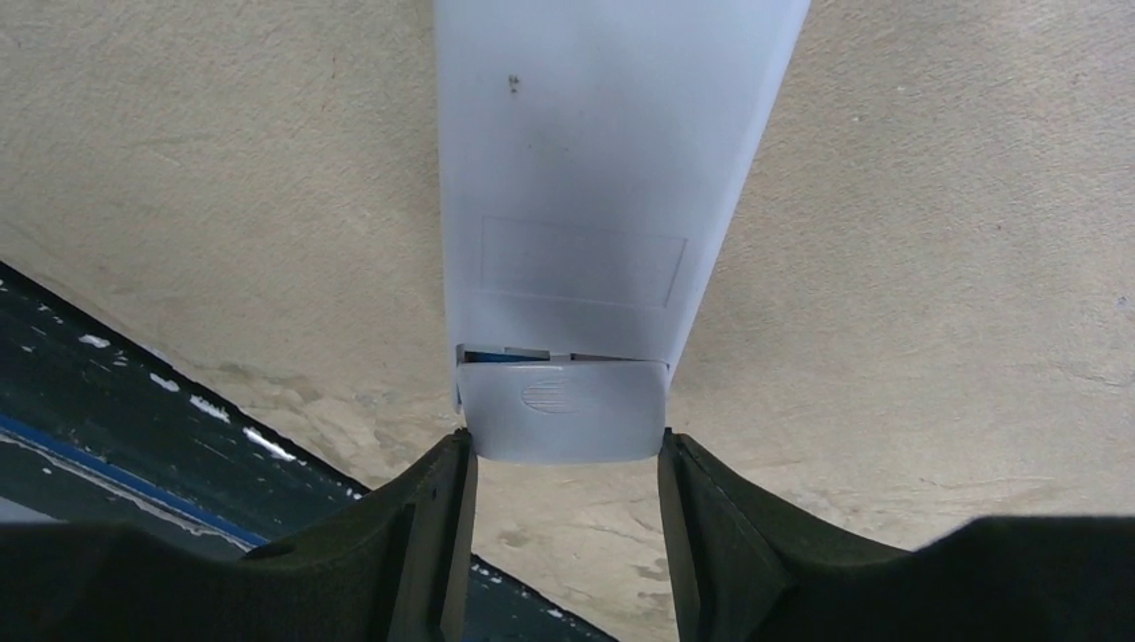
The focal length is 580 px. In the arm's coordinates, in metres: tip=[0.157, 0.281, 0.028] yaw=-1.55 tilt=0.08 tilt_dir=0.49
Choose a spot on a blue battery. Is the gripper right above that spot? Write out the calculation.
Blue battery: at (509, 353)
Where the gripper would land: (573, 376)
Error right in the picture ≈ -0.012 m
Error up in the picture ≈ 0.029 m
Picture right, in the arm's axes = (cos(yaw), sin(yaw)) = (cos(-1.55), sin(-1.55)) = (0.021, -1.000)
Picture up, in the arm's axes = (-sin(yaw), cos(yaw)) = (1.000, 0.021)
Move = error right · picture right + error up · picture up = -0.012 · (0.021, -1.000) + 0.029 · (1.000, 0.021) = (0.029, 0.013) m
Goal = tip + move = (0.157, 0.281) + (0.029, 0.013) = (0.186, 0.294) m
Distance to move = √(0.029² + 0.013²) = 0.032 m
Lined up (within 0.02 m)? 0.032 ≥ 0.02, so no
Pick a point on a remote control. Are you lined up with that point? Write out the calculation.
Remote control: at (602, 161)
Where the gripper would land: (573, 376)
Error right in the picture ≈ 0.007 m
Error up in the picture ≈ 0.075 m
Picture right, in the arm's axes = (cos(yaw), sin(yaw)) = (cos(-1.55), sin(-1.55)) = (0.021, -1.000)
Picture up, in the arm's axes = (-sin(yaw), cos(yaw)) = (1.000, 0.021)
Move = error right · picture right + error up · picture up = 0.007 · (0.021, -1.000) + 0.075 · (1.000, 0.021) = (0.075, -0.005) m
Goal = tip + move = (0.157, 0.281) + (0.075, -0.005) = (0.232, 0.276) m
Distance to move = √(0.075² + (-0.005)²) = 0.075 m
Lined up (within 0.02 m)? 0.075 ≥ 0.02, so no
